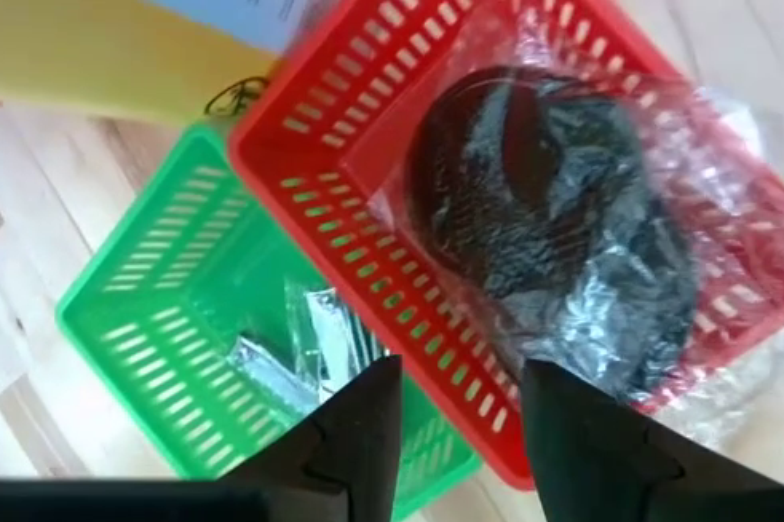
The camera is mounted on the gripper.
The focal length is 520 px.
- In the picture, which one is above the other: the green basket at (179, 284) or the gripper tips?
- The green basket at (179, 284)
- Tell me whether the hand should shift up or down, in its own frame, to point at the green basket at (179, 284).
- Down
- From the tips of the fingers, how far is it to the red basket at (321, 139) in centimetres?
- 12.8cm
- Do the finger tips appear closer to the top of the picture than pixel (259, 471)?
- Yes
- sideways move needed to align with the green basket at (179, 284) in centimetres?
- Left by 12.4cm
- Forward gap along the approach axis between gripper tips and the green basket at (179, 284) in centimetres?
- 13.9cm
